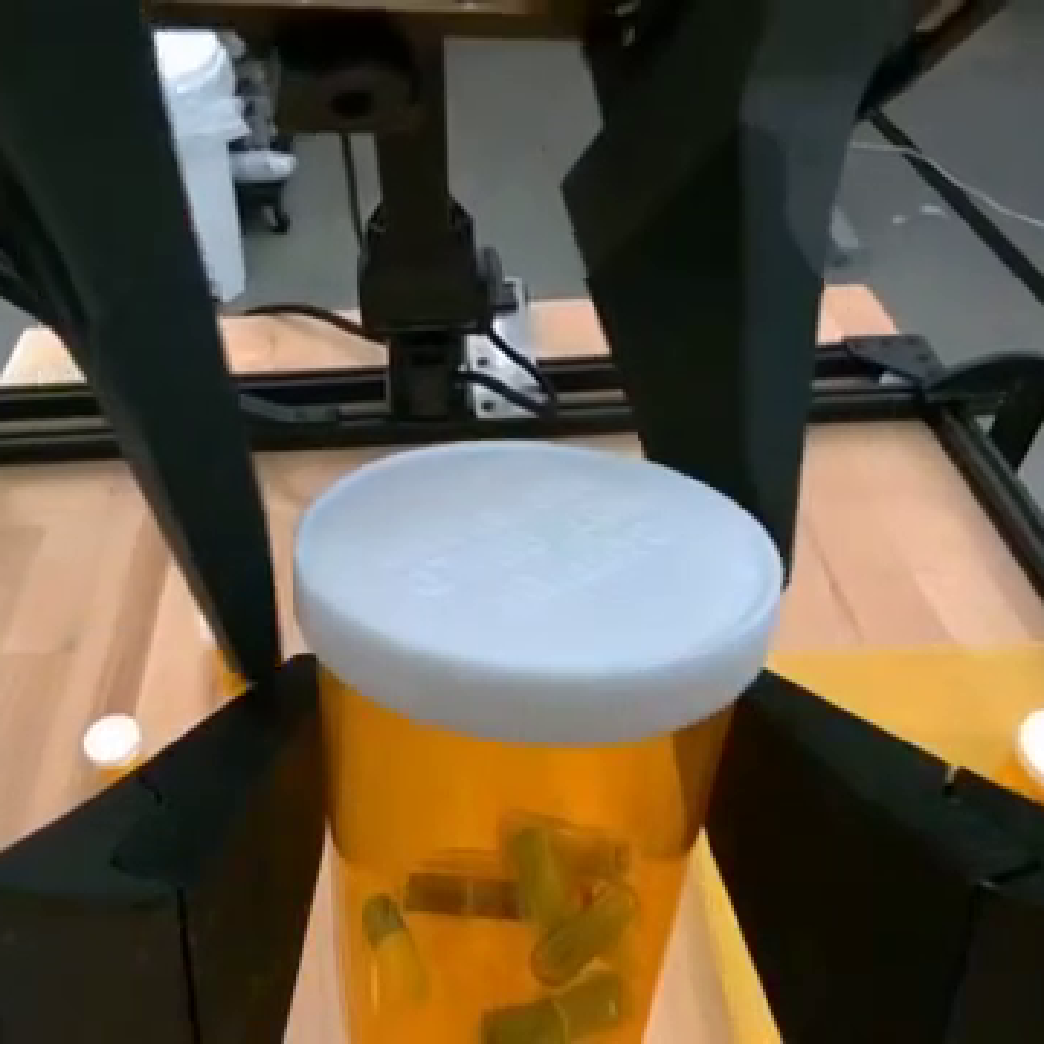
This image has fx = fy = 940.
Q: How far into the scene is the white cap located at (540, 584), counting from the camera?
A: 3.1in
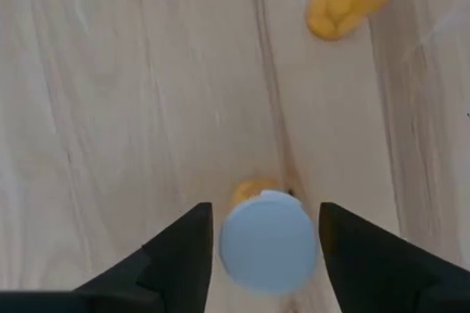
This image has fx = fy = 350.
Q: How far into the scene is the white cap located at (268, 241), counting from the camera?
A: 3.7in
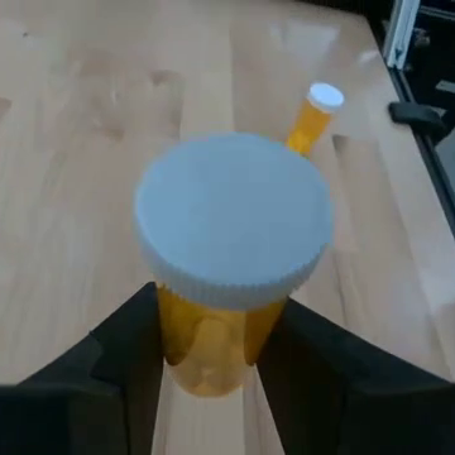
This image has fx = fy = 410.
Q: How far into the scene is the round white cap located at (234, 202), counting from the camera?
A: 2.1in
